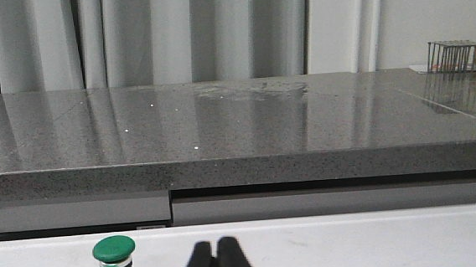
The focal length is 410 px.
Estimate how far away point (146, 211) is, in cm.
56.5
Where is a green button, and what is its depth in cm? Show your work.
Position in the image: (112, 249)
Opposite edges: (92, 253), (134, 245)
Span in pixels = sqrt((134 - 92)**2 + (253 - 245)**2) = 43 px
True span ~ 3.8 cm
Depth = focal length * true span / span in pixels = 410 * 3.8 / 43 = 36.2 cm
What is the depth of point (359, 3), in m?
1.064
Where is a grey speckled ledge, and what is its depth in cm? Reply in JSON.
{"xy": [27, 146], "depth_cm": 62.8}
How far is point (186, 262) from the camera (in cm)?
48.6
